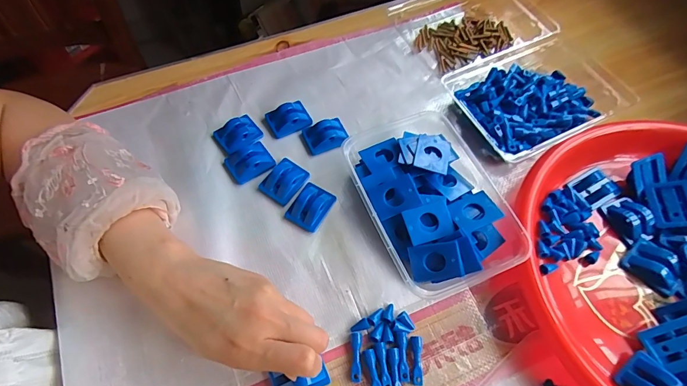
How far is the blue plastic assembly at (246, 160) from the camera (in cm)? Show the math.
Opposite edges: (228, 173), (268, 152)
Actual span: about 4.7 cm
Span in the image = sqrt((268 - 228)^2 + (173 - 152)^2) = 45 px
Focal length: about 370 px
Distance = focal length * actual span / span in the image = 370 * 4.7 / 45 = 38.6 cm
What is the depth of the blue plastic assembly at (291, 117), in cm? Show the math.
Opposite edges: (269, 130), (305, 109)
Actual span: about 4.5 cm
Span in the image = sqrt((305 - 269)^2 + (130 - 109)^2) = 42 px
Distance = focal length * actual span / span in the image = 370 * 4.5 / 42 = 39.6 cm
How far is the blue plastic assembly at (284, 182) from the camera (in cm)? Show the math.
Opposite edges: (298, 165), (270, 199)
Actual span: about 4.4 cm
Span in the image = sqrt((298 - 270)^2 + (199 - 165)^2) = 44 px
Distance = focal length * actual span / span in the image = 370 * 4.4 / 44 = 37.0 cm
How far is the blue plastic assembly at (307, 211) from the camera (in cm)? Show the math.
Opposite edges: (322, 188), (297, 226)
Actual span: about 4.4 cm
Span in the image = sqrt((322 - 297)^2 + (226 - 188)^2) = 45 px
Distance = focal length * actual span / span in the image = 370 * 4.4 / 45 = 36.2 cm
